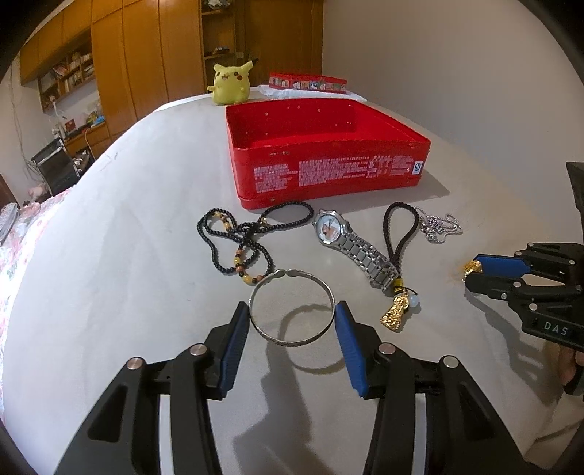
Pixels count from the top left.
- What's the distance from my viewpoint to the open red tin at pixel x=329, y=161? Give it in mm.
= 211
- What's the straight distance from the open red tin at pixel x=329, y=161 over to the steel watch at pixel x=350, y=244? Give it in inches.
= 3.5
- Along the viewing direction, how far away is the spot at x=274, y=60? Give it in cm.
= 192.4
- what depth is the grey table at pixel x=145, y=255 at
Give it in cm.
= 18.3
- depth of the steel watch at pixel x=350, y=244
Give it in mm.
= 182
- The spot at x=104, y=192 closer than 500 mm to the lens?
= yes
